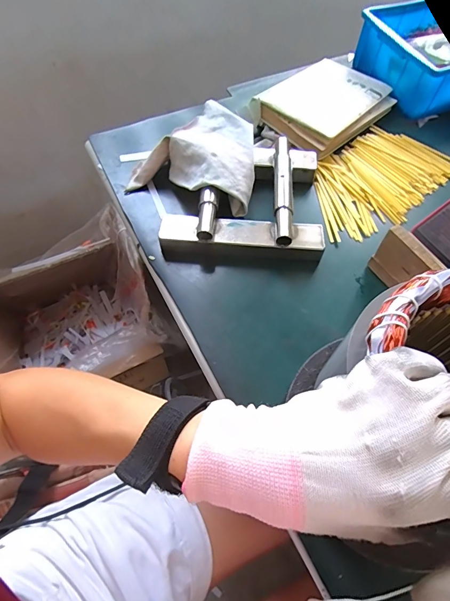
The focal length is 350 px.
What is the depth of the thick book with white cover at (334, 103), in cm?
56.6
